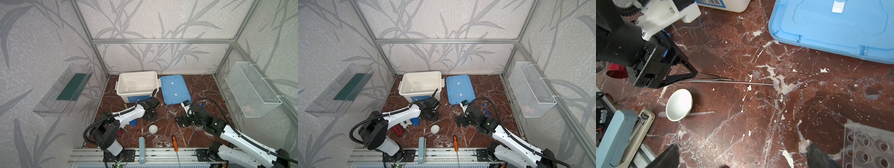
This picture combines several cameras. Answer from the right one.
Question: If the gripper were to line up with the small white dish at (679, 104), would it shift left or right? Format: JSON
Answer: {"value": "left"}

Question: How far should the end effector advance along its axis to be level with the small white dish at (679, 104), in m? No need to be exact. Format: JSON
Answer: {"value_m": 0.17}

